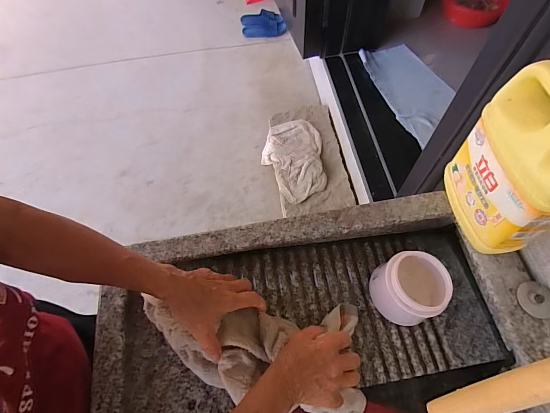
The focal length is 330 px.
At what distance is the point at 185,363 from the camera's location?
438 millimetres

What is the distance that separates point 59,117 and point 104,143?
0.34 meters

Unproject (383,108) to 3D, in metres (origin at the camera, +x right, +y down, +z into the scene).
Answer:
(0.426, -0.388, 1.293)

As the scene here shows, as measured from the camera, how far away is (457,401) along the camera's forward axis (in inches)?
9.87

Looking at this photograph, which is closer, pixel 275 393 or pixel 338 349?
pixel 275 393

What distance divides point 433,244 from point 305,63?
1393mm

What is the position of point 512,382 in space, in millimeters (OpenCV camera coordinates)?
(159, 118, 220)

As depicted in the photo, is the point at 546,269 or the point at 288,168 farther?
the point at 288,168

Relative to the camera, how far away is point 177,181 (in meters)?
1.47

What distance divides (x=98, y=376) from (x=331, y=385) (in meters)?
0.29

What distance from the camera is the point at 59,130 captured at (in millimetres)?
1647

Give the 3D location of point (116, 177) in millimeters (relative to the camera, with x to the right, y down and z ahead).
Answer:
(-711, -130, 1474)

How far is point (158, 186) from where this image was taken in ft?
4.85

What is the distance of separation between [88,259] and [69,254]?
20 millimetres

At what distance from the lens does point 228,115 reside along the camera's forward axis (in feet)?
5.24

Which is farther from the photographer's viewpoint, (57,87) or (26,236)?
(57,87)

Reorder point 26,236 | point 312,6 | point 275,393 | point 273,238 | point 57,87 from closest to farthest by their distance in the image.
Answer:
point 26,236
point 275,393
point 273,238
point 312,6
point 57,87

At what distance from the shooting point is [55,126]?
1.66 m

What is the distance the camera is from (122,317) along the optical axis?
44.1 cm

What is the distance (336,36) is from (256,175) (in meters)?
0.65

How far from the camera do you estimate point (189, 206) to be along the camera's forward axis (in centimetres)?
149.2

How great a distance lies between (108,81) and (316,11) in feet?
4.02

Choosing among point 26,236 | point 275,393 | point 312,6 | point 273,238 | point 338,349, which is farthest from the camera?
point 312,6
